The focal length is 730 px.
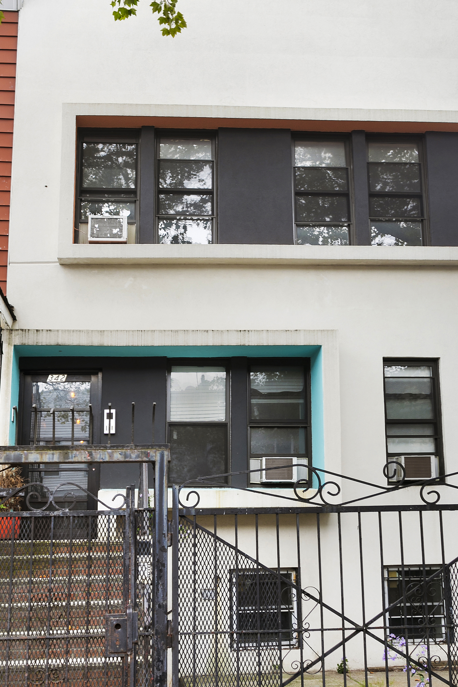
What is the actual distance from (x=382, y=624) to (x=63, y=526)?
4.40m

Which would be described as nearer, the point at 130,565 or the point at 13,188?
the point at 130,565

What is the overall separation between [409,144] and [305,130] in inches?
65.4

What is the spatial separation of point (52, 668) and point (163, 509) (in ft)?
7.12

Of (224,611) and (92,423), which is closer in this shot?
(224,611)

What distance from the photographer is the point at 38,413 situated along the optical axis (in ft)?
33.7

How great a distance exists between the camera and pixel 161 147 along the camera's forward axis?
35.9 feet

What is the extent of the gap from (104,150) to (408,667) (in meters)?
8.33

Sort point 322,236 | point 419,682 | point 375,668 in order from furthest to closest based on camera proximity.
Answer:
point 322,236, point 375,668, point 419,682

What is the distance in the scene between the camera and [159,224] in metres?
10.8

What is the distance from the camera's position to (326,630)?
4.90 m

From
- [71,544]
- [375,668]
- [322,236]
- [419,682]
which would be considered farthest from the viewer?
[322,236]

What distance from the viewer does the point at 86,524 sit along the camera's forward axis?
26.1ft

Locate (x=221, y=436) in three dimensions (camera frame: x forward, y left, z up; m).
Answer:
(10.47, 0.10, -1.32)

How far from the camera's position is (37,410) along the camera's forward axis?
10.3 meters

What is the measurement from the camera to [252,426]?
1041 cm

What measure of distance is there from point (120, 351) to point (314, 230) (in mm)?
3403

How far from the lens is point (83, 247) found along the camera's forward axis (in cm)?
988

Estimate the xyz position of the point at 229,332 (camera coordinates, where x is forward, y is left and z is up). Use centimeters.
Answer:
(1005, -1, 16)

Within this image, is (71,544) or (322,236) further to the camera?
(322,236)

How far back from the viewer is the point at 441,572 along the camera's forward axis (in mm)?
5304

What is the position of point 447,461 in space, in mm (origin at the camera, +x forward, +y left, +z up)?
(10238, -3032, -1631)

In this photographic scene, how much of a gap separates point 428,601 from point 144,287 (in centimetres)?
556
